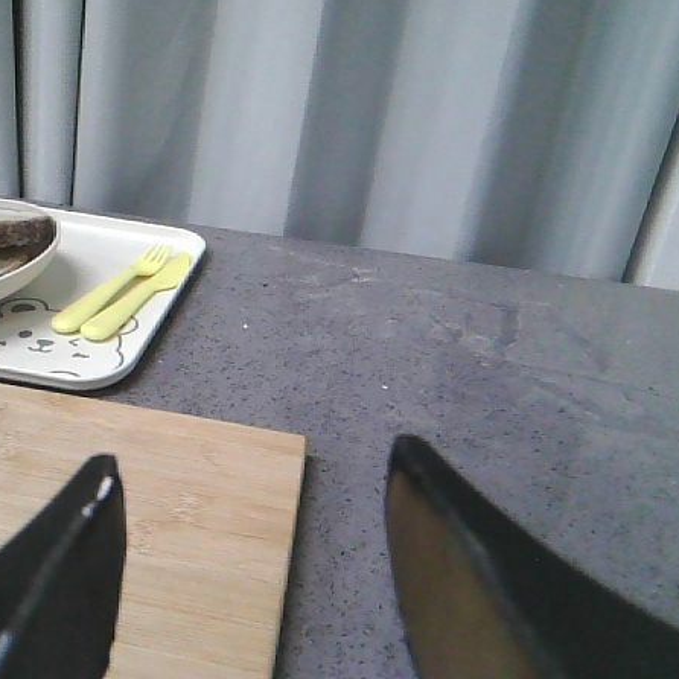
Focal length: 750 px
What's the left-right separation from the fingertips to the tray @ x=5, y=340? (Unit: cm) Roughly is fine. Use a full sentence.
In the left-right direction, the tray @ x=5, y=340 is displaced from the claw by 17 centimeters left.

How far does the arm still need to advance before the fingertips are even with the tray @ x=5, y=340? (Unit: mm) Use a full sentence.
The axial distance from the jaws to the tray @ x=5, y=340 is 372 millimeters.

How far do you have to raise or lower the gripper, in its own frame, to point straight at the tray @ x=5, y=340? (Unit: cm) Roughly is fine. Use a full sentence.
The up/down offset of the tray @ x=5, y=340 from the tool axis, in the end effector's frame, is 14 centimeters down.

